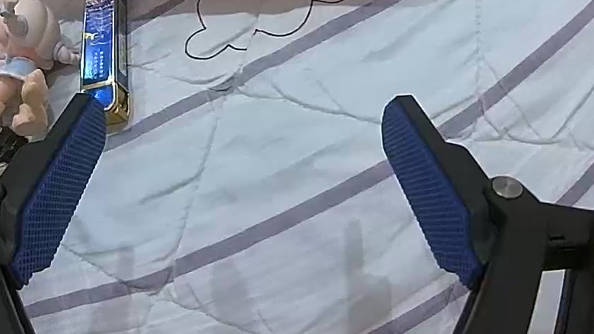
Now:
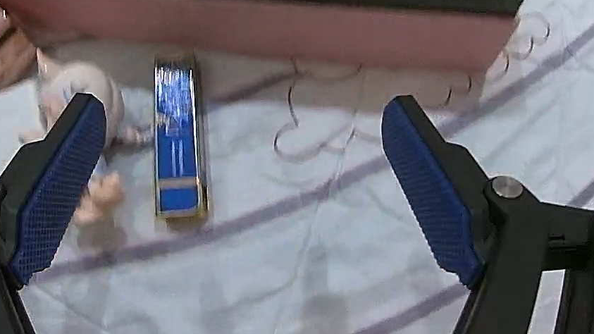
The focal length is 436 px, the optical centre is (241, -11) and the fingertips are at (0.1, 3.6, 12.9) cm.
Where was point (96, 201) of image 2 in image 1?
[27, 101]
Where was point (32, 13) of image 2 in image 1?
out of view
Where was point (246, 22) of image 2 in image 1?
out of view
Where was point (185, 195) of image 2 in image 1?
[104, 96]
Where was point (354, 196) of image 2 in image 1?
[257, 87]
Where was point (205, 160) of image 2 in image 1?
[127, 69]
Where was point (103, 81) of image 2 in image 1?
[39, 8]
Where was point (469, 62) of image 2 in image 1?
out of view
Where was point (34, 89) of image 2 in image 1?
out of view
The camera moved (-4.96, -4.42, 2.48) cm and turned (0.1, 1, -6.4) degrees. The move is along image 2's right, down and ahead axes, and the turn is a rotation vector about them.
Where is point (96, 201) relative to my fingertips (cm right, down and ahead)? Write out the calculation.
Match in image 1: (27, 101)
Lens distortion: too large to triangulate
Depth ≈ 15.3 cm
Right of the camera ≈ -5.8 cm
Down from the camera ≈ 8.5 cm
From the fingertips = (right, down, depth) - fingertips = (-5.8, 8.5, 15.3) - (0.1, 3.6, 12.9) = (-5.9, 4.9, 2.4) cm
Would the fingertips close on that exact spot? no
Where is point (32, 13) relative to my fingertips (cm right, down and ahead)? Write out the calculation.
Match in image 1: out of view, so can't triangulate
Depth ≈ 23.2 cm
Right of the camera ≈ -12.2 cm
Down from the camera ≈ 1.4 cm
From the fingertips = (right, down, depth) - fingertips = (-12.2, 1.4, 23.2) - (0.1, 3.6, 12.9) = (-12.3, -2.2, 10.3) cm
Would the fingertips close on that exact spot? no
